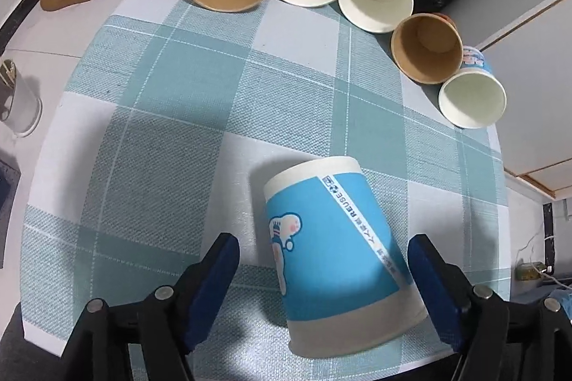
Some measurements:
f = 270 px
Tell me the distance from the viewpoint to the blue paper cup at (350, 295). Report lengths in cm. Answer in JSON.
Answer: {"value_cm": 9}
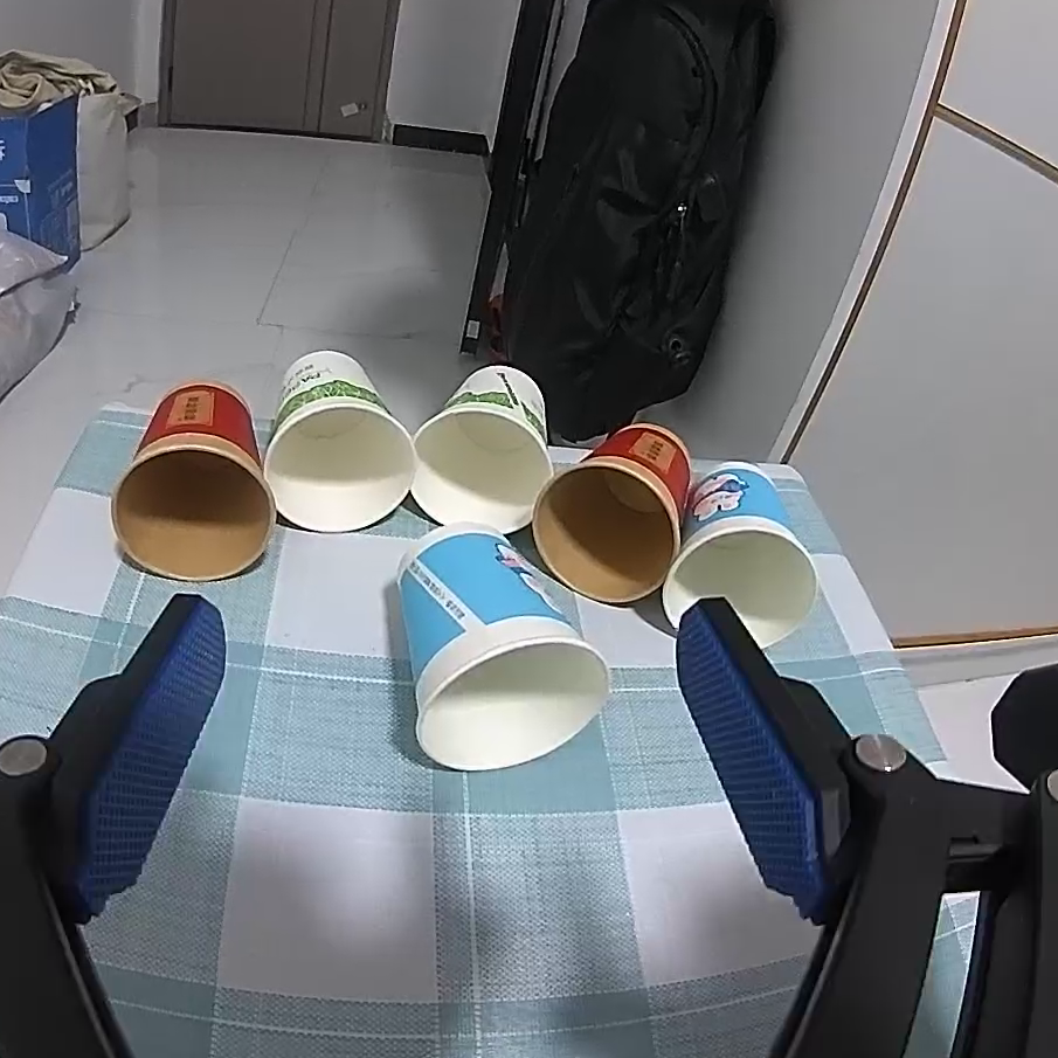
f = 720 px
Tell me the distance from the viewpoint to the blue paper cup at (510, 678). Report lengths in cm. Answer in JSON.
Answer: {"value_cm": 27}
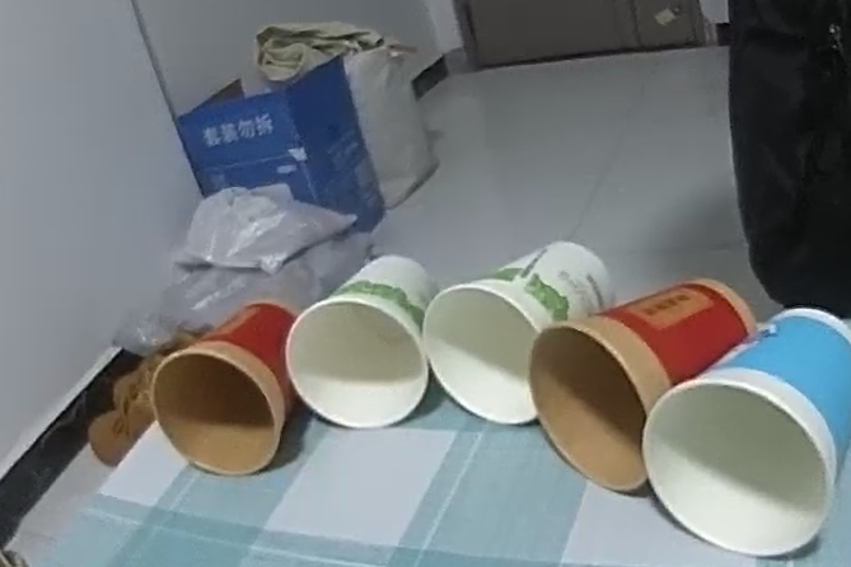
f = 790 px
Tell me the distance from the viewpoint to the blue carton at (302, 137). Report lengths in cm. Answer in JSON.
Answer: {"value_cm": 142}
